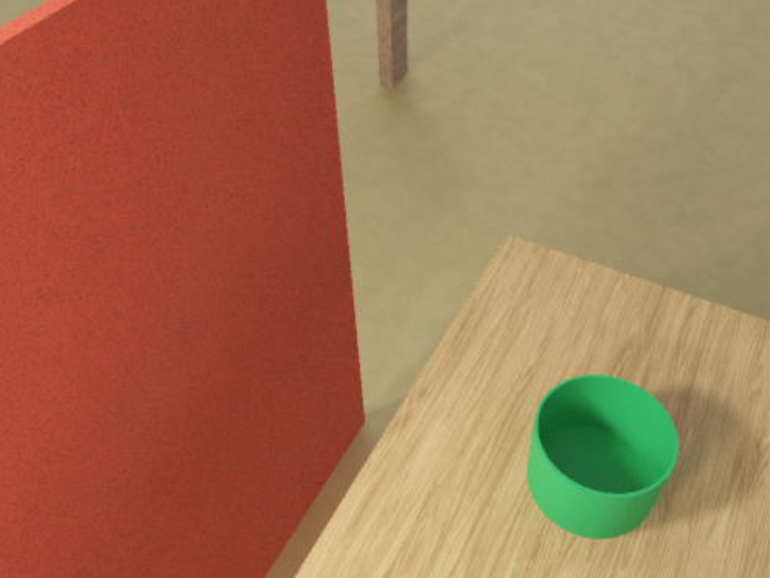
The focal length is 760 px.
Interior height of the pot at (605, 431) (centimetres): 9.0 centimeters
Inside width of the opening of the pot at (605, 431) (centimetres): 13.3 centimeters
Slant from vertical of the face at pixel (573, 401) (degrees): 1 degree
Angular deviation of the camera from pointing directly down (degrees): 43 degrees
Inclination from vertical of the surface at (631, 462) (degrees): 89 degrees
